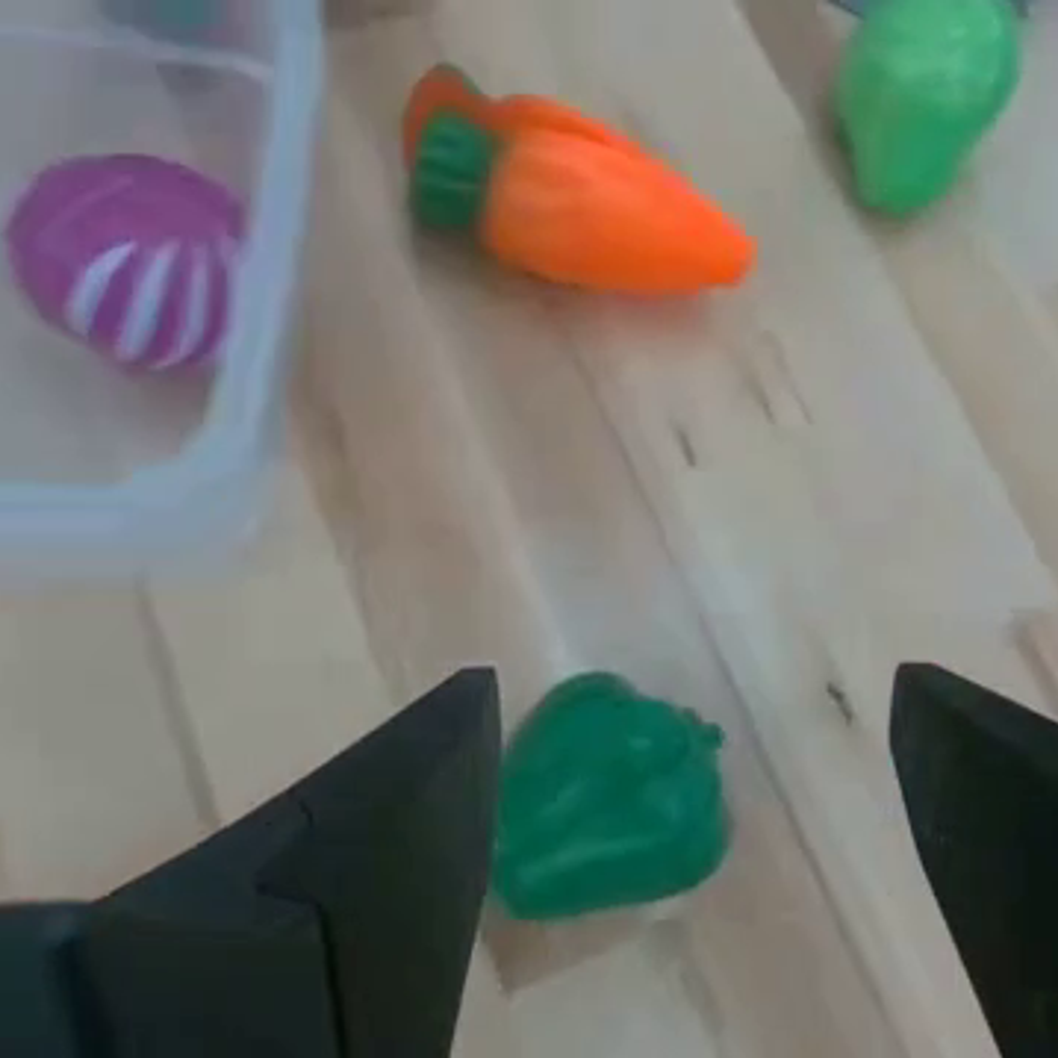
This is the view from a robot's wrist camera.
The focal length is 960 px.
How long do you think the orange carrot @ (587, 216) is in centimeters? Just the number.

8.9

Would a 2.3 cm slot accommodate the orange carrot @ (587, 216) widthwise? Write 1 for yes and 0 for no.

0

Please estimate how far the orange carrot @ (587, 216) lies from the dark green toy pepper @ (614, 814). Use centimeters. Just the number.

14.4

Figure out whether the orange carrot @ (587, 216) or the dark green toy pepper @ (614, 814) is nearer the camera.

dark green toy pepper

